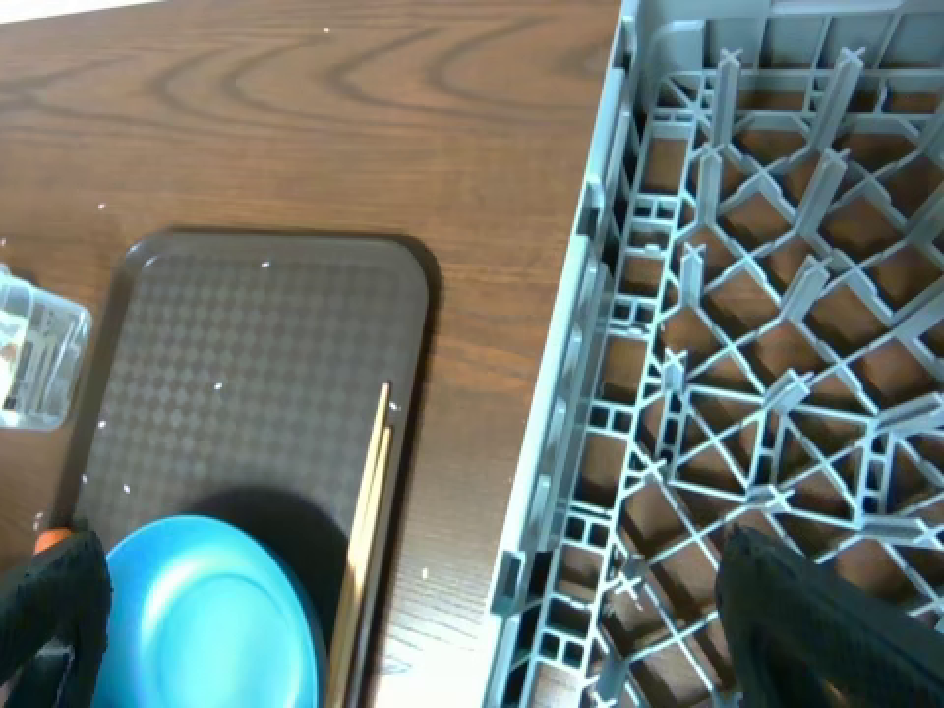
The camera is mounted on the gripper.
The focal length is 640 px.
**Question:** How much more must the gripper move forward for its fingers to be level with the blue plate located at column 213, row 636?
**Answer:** 0.253 m

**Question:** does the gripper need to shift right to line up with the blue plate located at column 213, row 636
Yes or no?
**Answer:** no

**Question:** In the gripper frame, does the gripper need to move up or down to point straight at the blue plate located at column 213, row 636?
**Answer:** down

